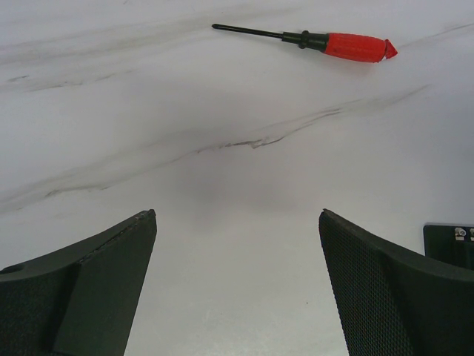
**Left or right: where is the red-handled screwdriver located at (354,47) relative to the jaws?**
right

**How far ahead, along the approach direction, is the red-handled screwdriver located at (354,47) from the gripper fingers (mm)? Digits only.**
187

